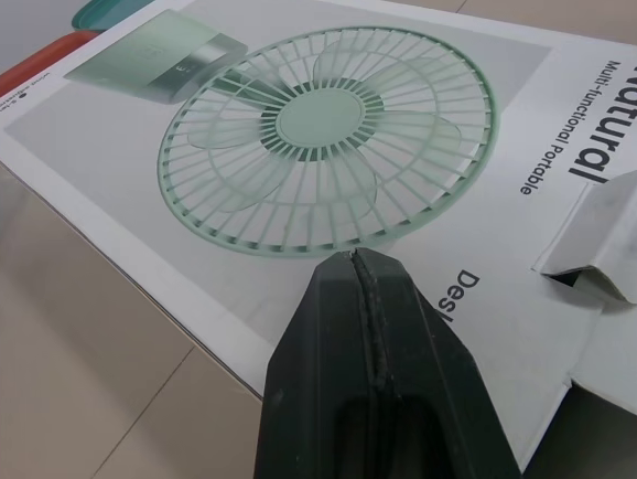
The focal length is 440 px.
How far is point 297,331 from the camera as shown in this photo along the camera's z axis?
7.1cm

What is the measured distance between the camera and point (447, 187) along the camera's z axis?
116 mm

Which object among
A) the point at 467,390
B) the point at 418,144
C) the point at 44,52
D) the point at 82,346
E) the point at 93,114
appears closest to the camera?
the point at 467,390

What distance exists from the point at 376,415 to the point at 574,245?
0.214ft

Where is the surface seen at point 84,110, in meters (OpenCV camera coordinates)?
(-0.098, -0.054, 0.181)

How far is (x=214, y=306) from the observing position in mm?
109

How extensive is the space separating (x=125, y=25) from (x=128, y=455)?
0.678 ft

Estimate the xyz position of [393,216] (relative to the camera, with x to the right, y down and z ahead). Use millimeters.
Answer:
(20, -6, 114)

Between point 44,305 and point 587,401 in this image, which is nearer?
point 587,401

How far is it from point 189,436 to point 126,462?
2.8cm

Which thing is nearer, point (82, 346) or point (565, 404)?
point (565, 404)

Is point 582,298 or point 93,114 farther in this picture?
point 93,114

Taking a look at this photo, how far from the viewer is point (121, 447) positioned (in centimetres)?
18.3

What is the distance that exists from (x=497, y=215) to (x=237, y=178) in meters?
0.077

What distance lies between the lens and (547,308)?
92 millimetres

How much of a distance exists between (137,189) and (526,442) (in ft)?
0.425

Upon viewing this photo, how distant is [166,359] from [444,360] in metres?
0.169

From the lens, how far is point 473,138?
0.125 m

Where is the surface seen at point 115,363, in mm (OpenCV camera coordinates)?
(-97, 59, 209)

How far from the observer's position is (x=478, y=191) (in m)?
0.114

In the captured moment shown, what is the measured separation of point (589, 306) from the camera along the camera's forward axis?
90 mm

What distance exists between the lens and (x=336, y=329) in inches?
2.65

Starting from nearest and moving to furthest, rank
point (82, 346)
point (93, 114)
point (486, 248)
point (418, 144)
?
point (486, 248) < point (418, 144) < point (93, 114) < point (82, 346)
